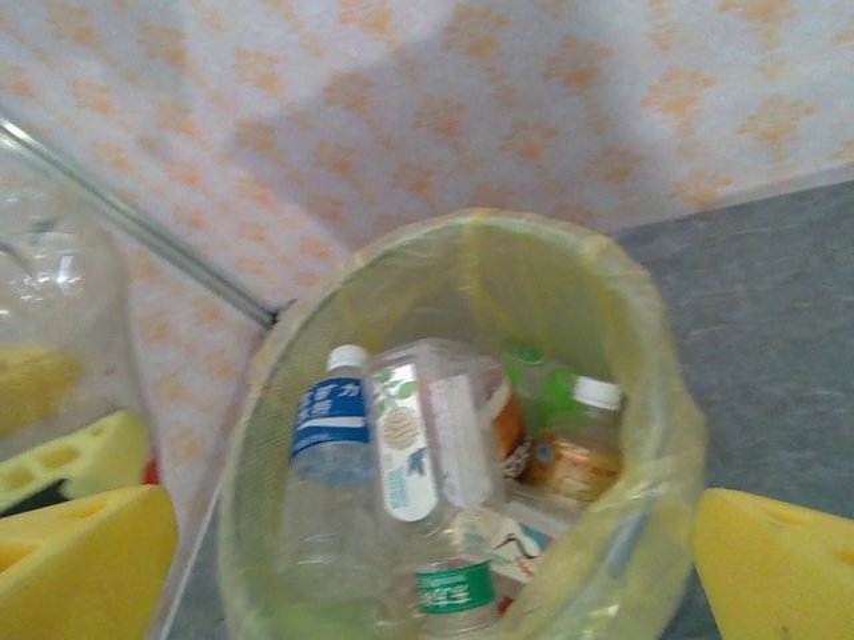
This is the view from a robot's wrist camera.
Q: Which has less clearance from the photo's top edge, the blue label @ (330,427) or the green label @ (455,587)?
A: The blue label
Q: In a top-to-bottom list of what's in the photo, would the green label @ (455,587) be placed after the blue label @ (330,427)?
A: Yes
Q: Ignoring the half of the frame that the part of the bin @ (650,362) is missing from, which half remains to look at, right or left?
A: Right
